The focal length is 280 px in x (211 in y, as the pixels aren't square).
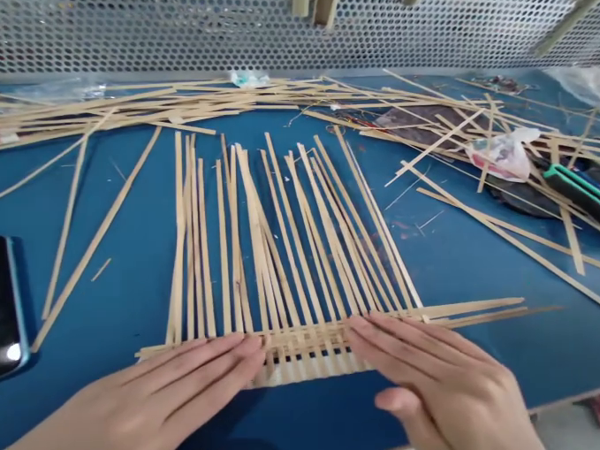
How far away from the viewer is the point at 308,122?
15.15 inches

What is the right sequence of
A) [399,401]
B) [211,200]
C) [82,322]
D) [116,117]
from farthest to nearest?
1. [116,117]
2. [211,200]
3. [82,322]
4. [399,401]

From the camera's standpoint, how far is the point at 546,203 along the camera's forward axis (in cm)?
33.8

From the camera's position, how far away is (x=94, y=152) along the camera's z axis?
12.62 inches

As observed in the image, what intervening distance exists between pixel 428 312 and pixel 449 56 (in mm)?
612

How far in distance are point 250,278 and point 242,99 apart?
0.345 m

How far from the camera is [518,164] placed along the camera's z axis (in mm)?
354

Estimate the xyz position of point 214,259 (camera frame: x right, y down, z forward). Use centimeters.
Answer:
(-8.0, 4.1, 25.7)

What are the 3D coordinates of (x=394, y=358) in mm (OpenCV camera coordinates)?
(64, 122, 198)

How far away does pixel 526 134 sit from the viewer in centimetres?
37.4

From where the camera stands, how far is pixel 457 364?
184 millimetres

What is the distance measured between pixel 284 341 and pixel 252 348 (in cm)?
2.5

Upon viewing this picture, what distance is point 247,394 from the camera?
203mm

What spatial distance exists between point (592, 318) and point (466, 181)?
0.214 metres

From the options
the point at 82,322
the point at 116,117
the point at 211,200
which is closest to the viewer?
the point at 82,322

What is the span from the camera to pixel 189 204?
0.936 feet

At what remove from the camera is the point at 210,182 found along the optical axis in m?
0.310

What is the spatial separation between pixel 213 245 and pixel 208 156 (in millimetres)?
153

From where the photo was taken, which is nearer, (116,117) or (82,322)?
(82,322)

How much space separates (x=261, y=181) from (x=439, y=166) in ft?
0.754

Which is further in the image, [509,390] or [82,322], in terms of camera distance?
[82,322]

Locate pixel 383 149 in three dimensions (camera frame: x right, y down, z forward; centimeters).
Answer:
(11.2, -13.6, 37.3)
